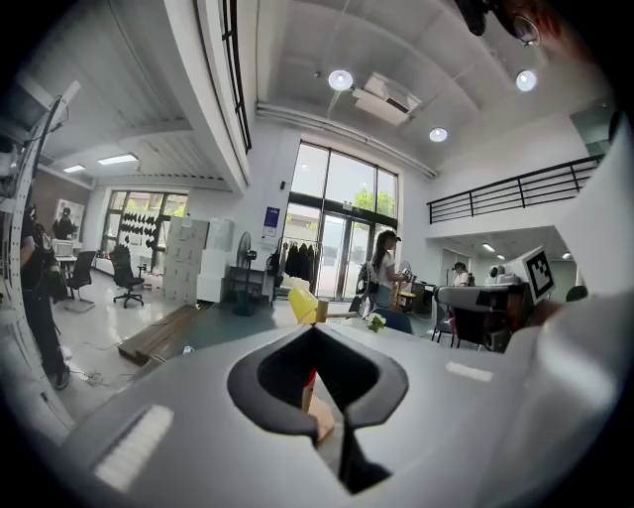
How far away does the spot at (276, 204) sit from the point where this was shot?
approximately 3.41 m
Give me the range from the camera to the spot at (220, 291).
approximately 2.56 m
ok so the spot at (425, 179) and the spot at (310, 274), which one is further away from the camera in this shot
the spot at (425, 179)
What's the distance from my viewpoint to the spot at (374, 327)?
approximately 0.72 m
Depth to the spot at (274, 308), please.
approximately 2.96 m
